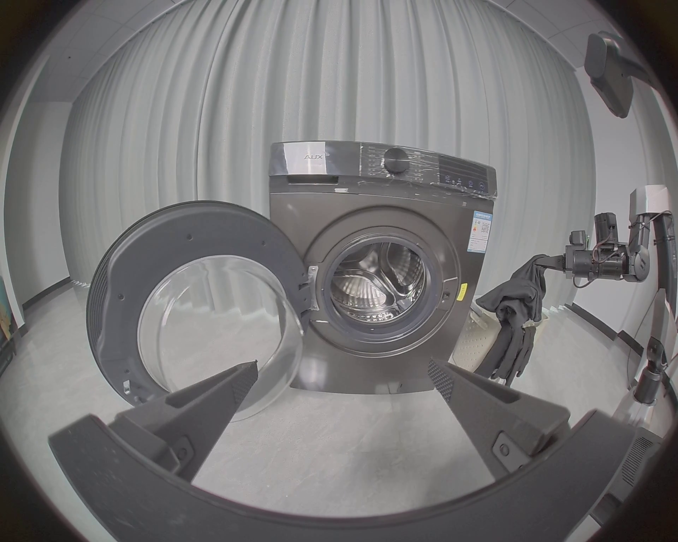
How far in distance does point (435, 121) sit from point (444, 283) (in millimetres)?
938

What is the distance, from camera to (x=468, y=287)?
0.469m

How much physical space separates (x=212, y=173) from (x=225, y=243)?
0.930 m

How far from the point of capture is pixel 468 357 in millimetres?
679

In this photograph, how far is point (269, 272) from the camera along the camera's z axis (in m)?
0.348

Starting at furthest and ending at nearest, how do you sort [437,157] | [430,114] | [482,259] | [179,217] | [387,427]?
[430,114]
[387,427]
[482,259]
[437,157]
[179,217]

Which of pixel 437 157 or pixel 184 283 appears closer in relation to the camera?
pixel 184 283

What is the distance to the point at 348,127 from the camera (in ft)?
2.558

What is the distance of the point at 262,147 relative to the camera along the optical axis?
31.44 inches

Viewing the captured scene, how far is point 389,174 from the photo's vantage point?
0.375 meters

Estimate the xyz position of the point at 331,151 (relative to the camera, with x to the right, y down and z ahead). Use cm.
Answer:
(-1.6, -27.0, 37.2)

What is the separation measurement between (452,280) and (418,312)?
0.140 metres

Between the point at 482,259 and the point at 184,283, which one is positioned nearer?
the point at 184,283

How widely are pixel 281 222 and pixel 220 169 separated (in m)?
0.786

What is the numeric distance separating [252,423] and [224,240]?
2.113ft

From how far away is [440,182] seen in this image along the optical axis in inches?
14.66

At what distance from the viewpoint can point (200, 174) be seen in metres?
0.809

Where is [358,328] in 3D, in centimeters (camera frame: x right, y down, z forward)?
(6.4, 18.4, 56.6)

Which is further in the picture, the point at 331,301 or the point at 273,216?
the point at 331,301

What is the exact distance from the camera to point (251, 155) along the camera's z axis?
2.666 feet

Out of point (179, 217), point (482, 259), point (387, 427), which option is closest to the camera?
point (179, 217)

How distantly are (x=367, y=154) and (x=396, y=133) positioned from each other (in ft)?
2.209

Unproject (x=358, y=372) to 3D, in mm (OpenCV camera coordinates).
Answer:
(68, 358, 591)
